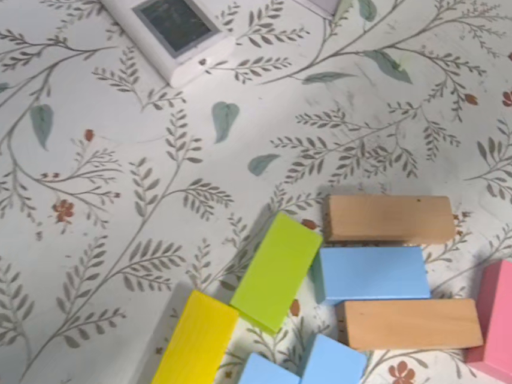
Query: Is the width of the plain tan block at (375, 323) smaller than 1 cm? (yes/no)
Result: No
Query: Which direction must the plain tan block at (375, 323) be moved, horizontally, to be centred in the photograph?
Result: Left
